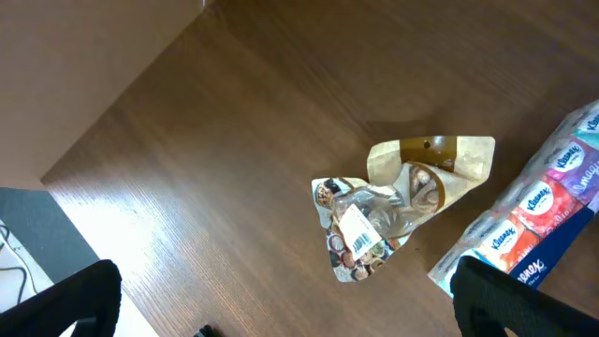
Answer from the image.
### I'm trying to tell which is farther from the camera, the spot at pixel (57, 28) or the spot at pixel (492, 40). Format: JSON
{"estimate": "spot at pixel (492, 40)"}

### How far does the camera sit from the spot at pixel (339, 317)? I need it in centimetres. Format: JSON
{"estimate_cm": 37.7}

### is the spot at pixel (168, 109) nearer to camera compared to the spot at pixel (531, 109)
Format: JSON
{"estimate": false}

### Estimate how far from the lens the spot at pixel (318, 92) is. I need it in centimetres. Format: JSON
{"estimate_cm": 43.7}

